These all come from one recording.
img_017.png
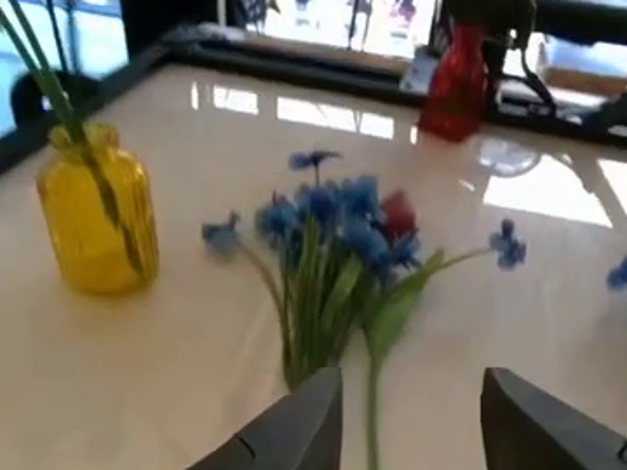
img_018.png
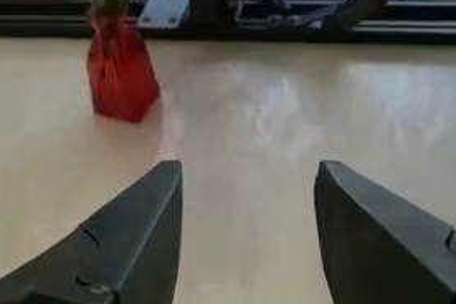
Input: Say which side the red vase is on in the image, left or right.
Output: left
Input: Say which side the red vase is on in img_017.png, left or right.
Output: right
